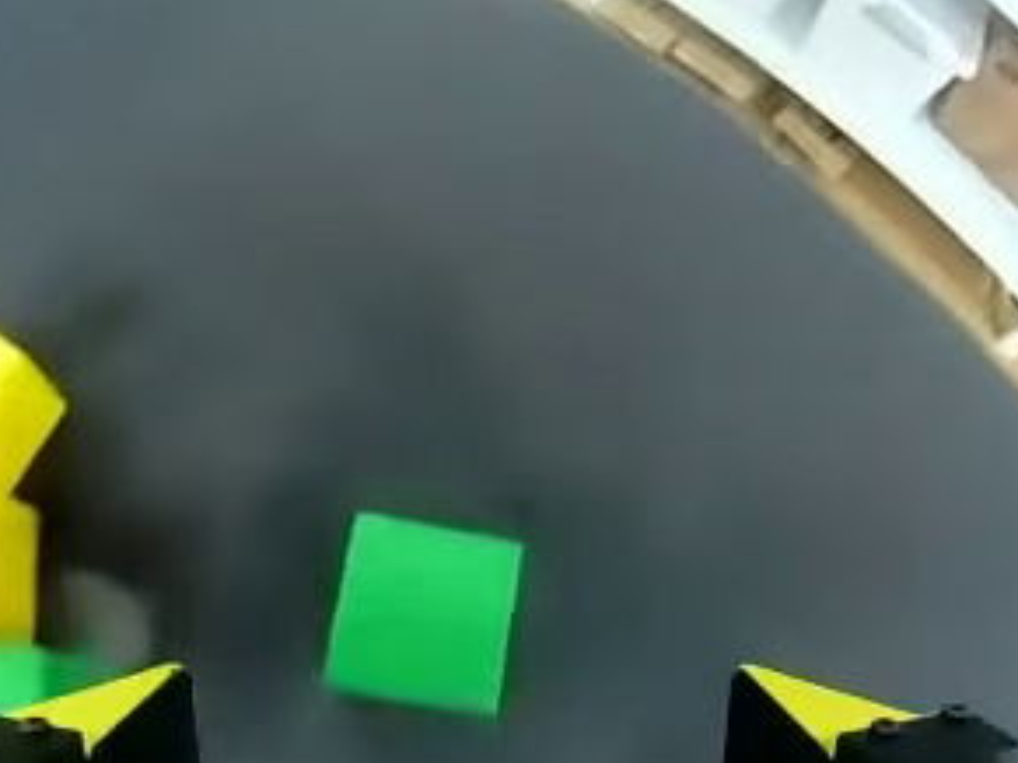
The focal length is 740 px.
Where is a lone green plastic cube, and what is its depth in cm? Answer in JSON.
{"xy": [425, 617], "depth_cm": 11.6}
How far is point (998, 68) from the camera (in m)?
0.970
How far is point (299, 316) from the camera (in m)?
0.163
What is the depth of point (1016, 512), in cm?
18.2
